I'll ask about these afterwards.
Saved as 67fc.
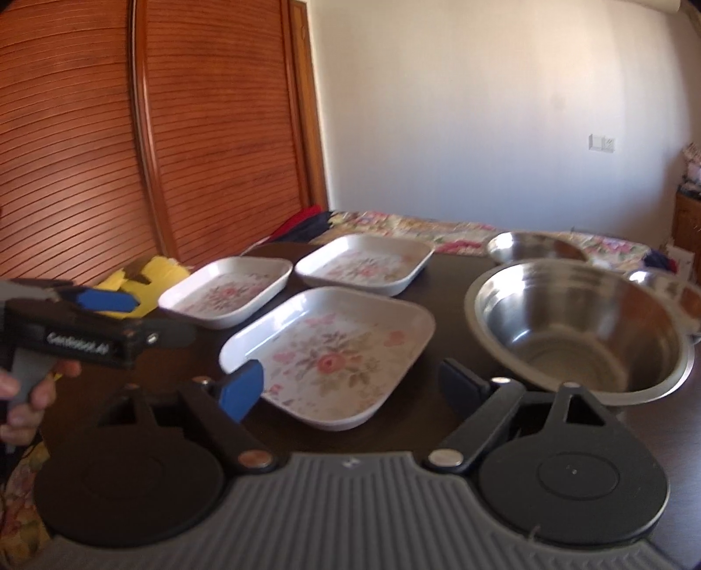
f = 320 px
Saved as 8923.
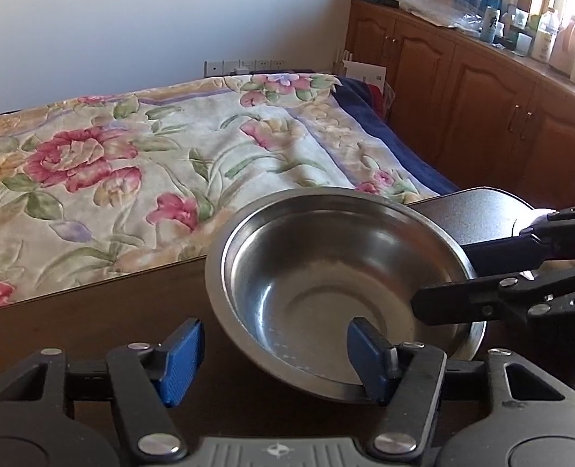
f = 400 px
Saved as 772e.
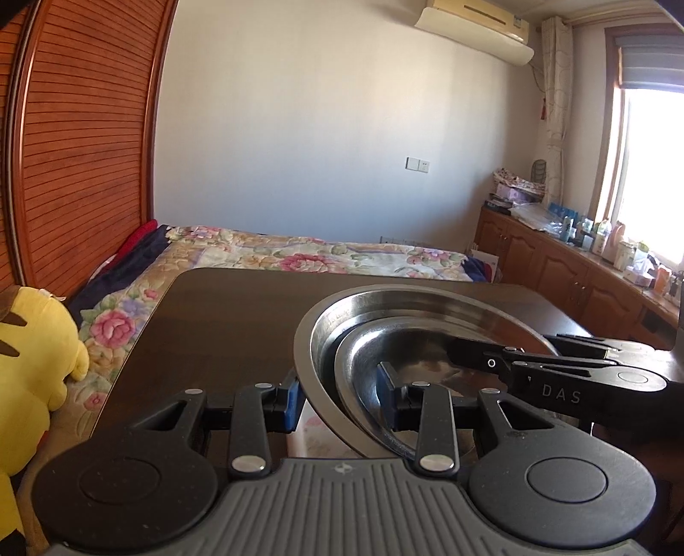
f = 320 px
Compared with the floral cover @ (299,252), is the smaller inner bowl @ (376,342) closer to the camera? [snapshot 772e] yes
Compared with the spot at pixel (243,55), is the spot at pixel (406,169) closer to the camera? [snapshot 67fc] no
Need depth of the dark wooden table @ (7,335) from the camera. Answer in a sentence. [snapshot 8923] It's roughly 0.17 metres from the lens.
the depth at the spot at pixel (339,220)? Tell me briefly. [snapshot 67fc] Depth: 1.43 metres.
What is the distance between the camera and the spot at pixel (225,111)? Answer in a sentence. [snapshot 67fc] It's 0.90 metres away.
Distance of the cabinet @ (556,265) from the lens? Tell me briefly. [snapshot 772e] 1.46 metres or so.
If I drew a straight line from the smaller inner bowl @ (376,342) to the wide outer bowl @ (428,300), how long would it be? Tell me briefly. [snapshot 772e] ~0.05 metres
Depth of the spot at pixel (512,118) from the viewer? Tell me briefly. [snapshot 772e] Maybe 1.91 metres.
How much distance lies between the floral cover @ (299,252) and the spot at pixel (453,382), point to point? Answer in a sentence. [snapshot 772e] The distance is about 1.19 metres.
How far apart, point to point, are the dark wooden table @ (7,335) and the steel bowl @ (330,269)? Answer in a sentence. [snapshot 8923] The distance is about 0.18 metres.
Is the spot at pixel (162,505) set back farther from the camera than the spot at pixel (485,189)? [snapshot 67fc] no
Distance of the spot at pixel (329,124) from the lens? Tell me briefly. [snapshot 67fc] Roughly 2.14 metres from the viewpoint.
